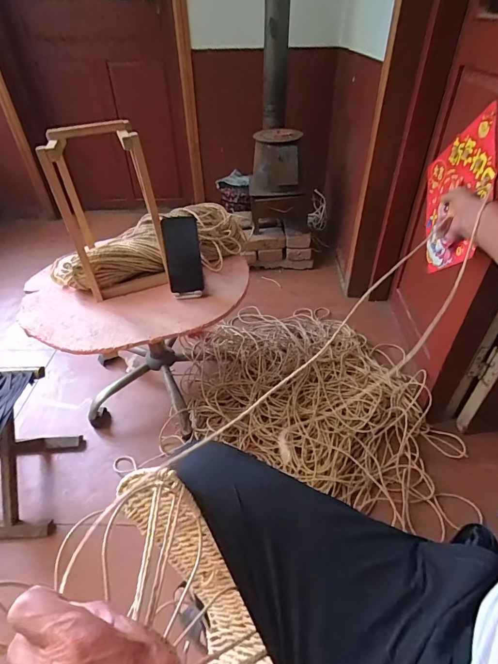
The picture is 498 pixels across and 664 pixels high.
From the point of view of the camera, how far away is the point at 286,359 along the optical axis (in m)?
1.152

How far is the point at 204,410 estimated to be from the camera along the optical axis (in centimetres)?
103.4

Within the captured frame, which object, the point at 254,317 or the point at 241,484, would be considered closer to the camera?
the point at 241,484

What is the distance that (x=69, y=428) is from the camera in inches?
41.31

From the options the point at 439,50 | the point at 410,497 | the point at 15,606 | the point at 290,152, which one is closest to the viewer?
the point at 15,606

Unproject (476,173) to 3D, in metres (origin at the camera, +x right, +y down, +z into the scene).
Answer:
(0.535, -0.374, 0.860)

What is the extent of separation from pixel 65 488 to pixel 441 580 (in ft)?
2.860

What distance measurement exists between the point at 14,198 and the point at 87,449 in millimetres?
1662

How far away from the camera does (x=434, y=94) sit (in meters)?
0.864

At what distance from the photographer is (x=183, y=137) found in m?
1.767

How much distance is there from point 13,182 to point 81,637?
2.272 meters

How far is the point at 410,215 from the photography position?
49.41 inches

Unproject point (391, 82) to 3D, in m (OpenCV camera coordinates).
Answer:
(0.308, -0.537, 0.787)

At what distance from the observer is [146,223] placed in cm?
91.0

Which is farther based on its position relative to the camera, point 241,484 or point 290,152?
point 290,152

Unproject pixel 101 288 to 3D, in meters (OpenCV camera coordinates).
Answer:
(-0.339, -0.099, 0.837)

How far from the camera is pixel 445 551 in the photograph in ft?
1.336

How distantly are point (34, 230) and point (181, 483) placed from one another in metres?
2.154

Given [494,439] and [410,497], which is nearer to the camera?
[410,497]

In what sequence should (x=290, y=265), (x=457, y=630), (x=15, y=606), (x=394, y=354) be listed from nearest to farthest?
(x=15, y=606) < (x=457, y=630) < (x=394, y=354) < (x=290, y=265)

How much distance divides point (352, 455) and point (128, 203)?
1.829m

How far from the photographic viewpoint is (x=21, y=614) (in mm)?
237

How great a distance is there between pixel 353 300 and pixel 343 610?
1.259 metres
